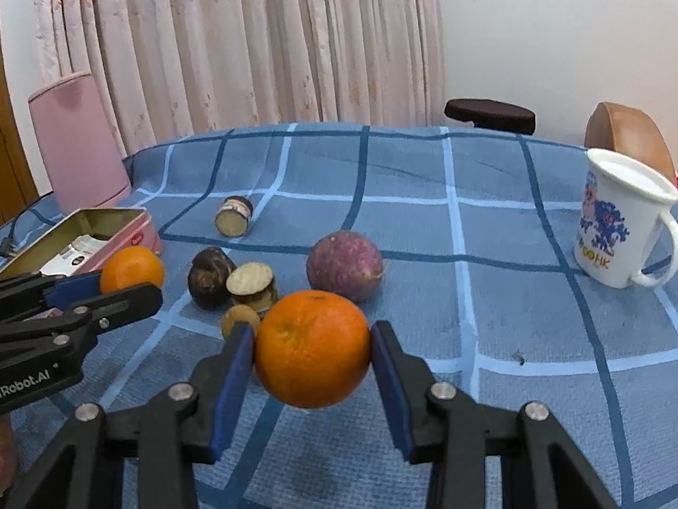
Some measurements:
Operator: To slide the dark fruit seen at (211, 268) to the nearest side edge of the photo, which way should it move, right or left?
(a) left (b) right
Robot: a
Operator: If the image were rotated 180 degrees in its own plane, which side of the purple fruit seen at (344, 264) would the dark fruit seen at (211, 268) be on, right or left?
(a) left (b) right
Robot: b
